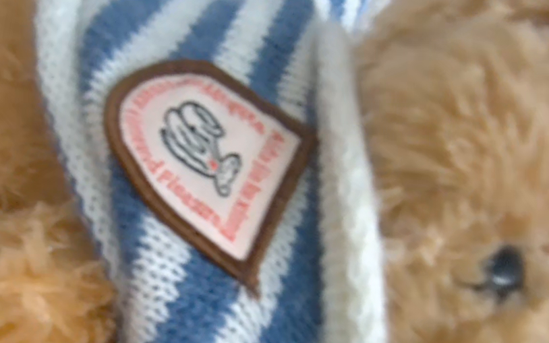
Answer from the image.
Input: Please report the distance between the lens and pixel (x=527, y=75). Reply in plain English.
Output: About 82 mm from the camera.
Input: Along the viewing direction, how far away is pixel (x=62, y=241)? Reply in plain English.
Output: About 66 mm.
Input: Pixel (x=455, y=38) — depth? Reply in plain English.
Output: Somewhere near 84 mm.
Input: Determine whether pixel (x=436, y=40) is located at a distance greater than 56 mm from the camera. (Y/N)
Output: Y
